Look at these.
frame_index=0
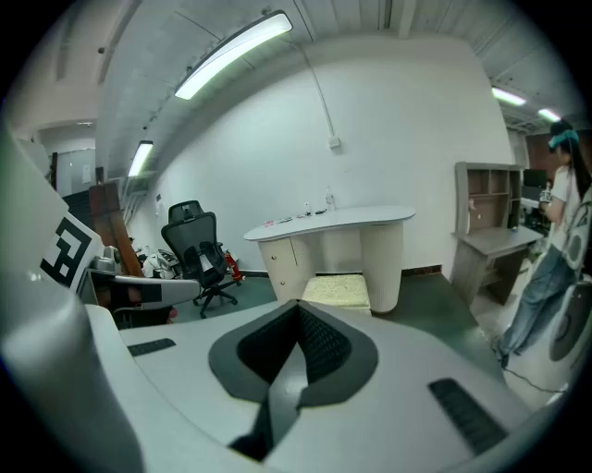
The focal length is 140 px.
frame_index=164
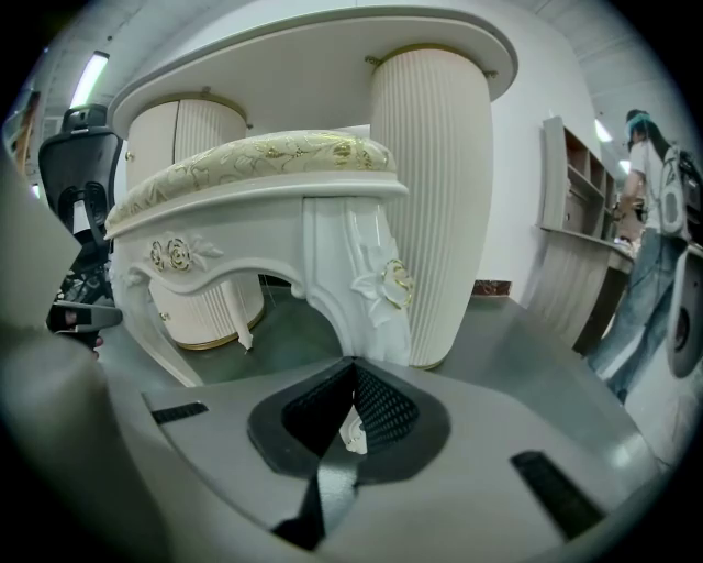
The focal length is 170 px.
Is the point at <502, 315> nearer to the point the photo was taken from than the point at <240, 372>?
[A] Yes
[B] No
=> B
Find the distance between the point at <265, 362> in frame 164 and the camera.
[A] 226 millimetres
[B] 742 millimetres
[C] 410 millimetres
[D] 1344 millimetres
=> C
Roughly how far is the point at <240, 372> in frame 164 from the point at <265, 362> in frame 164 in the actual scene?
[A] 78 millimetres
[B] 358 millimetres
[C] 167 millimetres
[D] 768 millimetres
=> A
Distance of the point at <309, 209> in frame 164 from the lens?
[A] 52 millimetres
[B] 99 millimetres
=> B
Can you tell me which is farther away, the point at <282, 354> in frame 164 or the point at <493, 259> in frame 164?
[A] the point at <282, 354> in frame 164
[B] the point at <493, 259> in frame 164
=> B
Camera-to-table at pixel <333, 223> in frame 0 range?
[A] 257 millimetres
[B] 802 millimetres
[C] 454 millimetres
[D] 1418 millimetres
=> B
